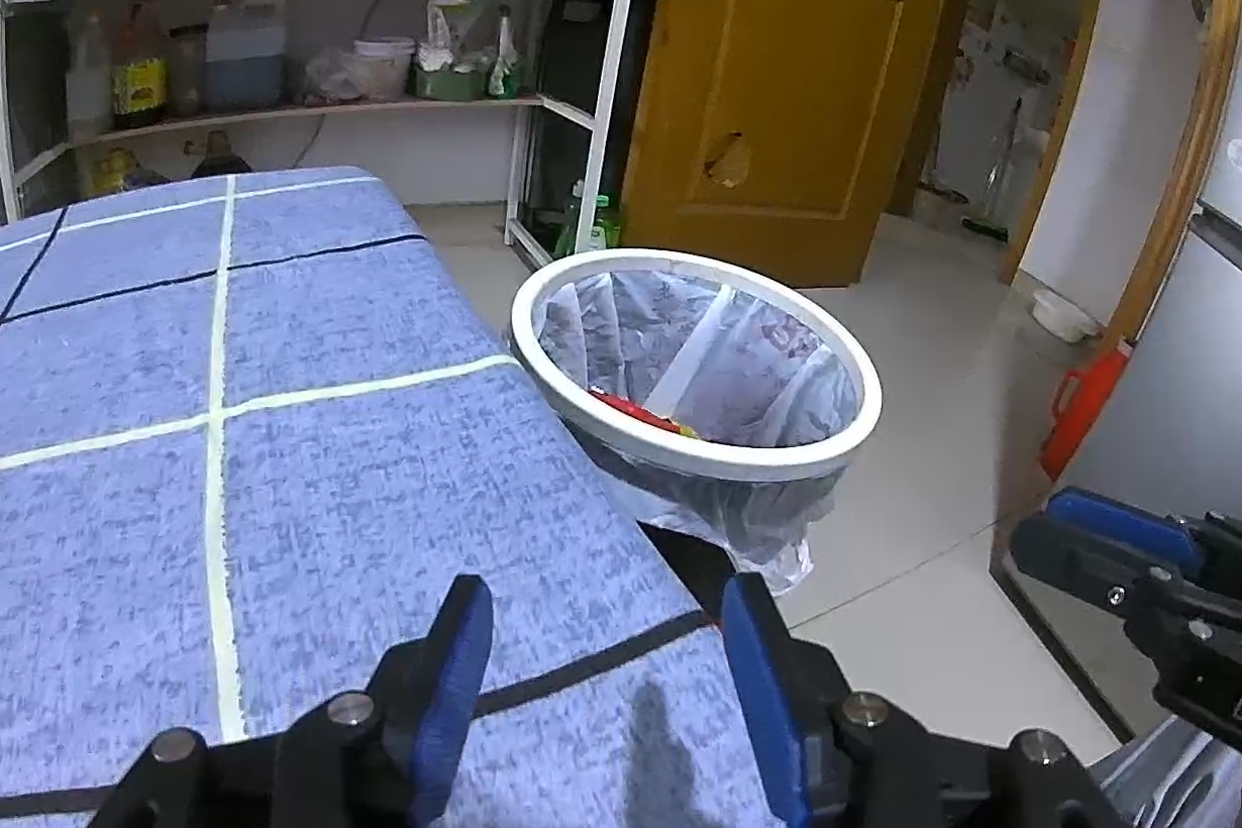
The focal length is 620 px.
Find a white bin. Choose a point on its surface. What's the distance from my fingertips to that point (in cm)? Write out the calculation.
Where the fingertips would meet: at (603, 588), depth ≈ 13.1 cm
White bin: at (722, 350), depth ≈ 48.6 cm
Ahead = object depth - fingertip depth = 48.6 - 13.1 = 35.5 cm
Right of the fingertips ≈ 9.4 cm
Down from the fingertips ≈ -9.5 cm
Total distance = sqrt(ahead^2 + right^2 + down^2) = sqrt(35.5^2 + 9.4^2 + (-9.5)^2) = 37.9 cm
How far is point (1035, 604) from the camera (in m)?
0.72
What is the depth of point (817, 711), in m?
0.08
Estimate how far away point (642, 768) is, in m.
0.15
